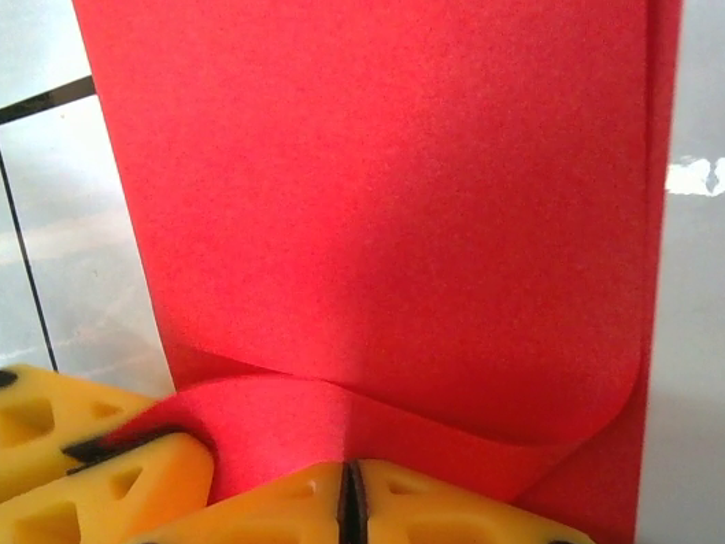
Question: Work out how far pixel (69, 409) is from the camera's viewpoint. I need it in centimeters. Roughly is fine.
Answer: 11 centimeters

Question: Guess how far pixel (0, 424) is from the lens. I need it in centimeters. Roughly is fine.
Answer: 10 centimeters

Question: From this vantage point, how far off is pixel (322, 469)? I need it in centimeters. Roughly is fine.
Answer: 8 centimeters

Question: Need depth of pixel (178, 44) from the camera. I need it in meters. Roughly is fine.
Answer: 0.09 meters

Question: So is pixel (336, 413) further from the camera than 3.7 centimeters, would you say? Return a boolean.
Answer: True

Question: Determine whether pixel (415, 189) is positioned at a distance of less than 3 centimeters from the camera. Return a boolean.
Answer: False

